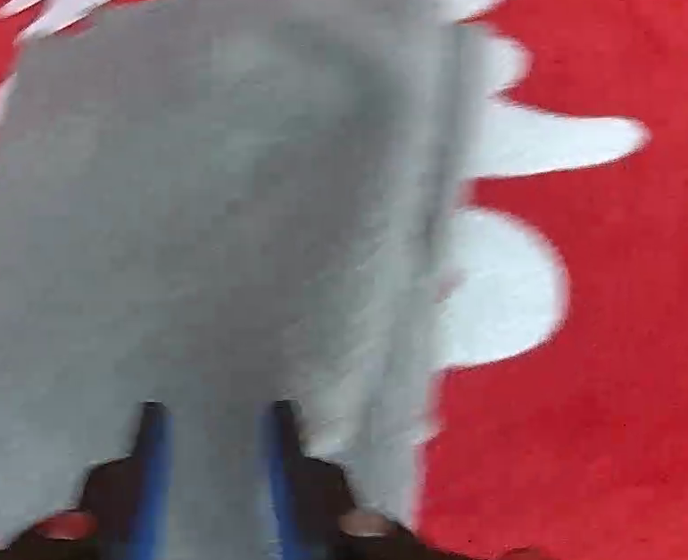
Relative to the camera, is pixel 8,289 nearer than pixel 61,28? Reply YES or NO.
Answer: YES
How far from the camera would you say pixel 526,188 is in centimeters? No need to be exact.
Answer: approximately 19 cm
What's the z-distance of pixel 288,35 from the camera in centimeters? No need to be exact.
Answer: approximately 19 cm
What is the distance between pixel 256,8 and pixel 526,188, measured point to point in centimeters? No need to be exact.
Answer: approximately 12 cm
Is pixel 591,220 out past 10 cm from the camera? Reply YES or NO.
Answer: YES
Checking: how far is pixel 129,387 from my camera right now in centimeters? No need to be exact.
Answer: approximately 19 cm
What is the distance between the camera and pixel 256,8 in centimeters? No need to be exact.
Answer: approximately 19 cm
